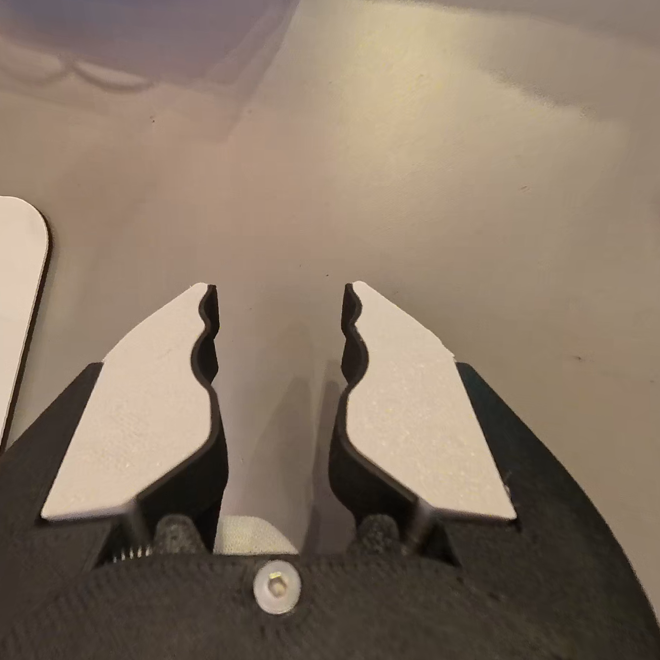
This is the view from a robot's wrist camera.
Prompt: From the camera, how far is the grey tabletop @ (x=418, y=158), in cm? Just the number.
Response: 18.8

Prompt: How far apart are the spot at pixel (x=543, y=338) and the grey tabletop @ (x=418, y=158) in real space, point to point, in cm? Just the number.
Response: 9.8

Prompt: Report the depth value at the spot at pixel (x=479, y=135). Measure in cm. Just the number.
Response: 19.0

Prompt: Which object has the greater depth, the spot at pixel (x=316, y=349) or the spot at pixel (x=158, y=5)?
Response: spot at pixel (x=158, y=5)

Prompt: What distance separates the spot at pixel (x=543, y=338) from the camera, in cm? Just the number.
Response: 17.3

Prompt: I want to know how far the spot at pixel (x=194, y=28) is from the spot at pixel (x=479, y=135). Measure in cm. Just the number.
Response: 16.4

